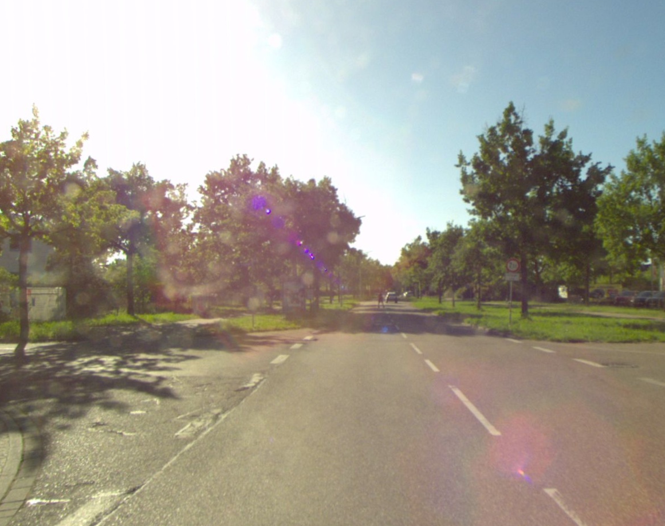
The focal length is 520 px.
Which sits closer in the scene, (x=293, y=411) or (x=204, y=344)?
(x=293, y=411)

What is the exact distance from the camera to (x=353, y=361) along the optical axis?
40.5 feet

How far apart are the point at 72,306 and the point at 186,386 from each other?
24.5 meters

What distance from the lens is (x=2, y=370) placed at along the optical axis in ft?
39.8

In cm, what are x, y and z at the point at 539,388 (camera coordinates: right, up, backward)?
(358, -217, -867)

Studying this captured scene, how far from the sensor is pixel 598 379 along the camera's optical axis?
32.2ft

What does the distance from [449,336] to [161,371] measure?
37.4 ft

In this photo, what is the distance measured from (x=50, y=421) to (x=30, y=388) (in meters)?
3.02

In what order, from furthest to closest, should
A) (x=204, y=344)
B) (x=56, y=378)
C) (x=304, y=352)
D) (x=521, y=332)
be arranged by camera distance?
(x=521, y=332) → (x=204, y=344) → (x=304, y=352) → (x=56, y=378)

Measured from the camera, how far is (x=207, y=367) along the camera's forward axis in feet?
38.5

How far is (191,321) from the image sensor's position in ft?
89.6

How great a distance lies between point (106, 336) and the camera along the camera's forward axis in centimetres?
2019

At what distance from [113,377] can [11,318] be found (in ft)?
53.8

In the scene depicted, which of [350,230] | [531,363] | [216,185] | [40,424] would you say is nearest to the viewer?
[40,424]

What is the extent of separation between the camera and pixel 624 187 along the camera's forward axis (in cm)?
3251

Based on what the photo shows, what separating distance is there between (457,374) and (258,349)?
6829mm

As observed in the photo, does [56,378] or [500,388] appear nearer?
[500,388]

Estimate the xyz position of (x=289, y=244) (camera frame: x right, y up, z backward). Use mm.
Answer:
(-2527, 992, -32332)

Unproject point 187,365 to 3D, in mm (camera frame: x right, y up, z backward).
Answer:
(-3331, -2405, -12153)

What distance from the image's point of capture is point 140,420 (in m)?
7.08

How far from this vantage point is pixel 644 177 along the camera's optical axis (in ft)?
104

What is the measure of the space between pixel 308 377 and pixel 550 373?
16.2ft

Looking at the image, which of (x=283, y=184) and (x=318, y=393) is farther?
(x=283, y=184)
